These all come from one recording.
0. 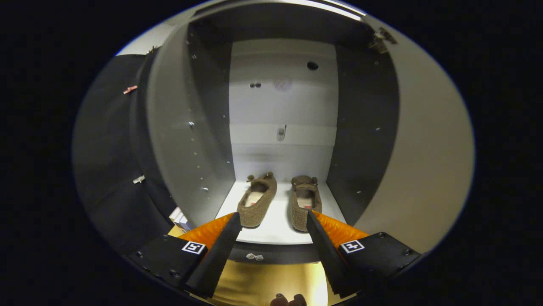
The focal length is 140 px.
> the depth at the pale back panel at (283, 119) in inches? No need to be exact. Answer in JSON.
{"value_in": 16}
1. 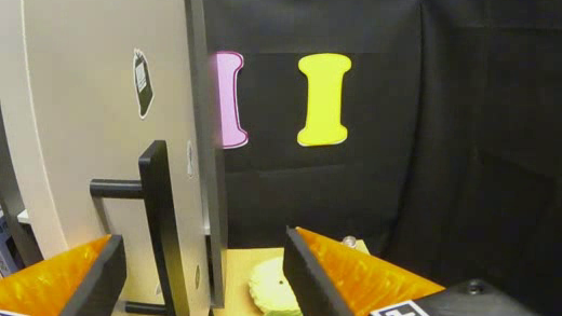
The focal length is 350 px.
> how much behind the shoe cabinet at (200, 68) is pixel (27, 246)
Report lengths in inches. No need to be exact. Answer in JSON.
{"value_in": 5}
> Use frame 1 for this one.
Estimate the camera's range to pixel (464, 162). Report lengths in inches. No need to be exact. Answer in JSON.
{"value_in": 36}
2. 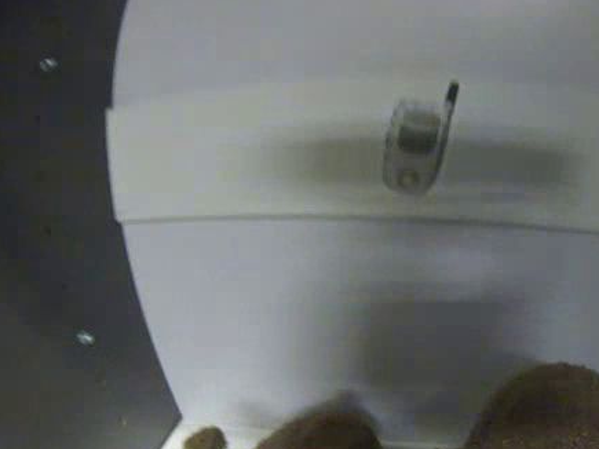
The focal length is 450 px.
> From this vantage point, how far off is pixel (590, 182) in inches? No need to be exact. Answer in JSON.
{"value_in": 7}
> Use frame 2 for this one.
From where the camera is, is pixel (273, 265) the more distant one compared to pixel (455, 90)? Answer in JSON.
{"value": true}
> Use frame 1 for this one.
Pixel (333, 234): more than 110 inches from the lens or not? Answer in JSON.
{"value": false}
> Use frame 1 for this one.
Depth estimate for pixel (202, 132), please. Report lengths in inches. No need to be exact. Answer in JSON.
{"value_in": 18}
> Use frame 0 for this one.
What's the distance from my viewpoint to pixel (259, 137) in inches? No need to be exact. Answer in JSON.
{"value_in": 17}
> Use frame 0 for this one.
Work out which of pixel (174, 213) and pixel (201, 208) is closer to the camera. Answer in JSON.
{"value": "pixel (201, 208)"}
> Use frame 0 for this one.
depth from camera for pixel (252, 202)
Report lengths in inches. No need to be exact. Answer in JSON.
{"value_in": 14}
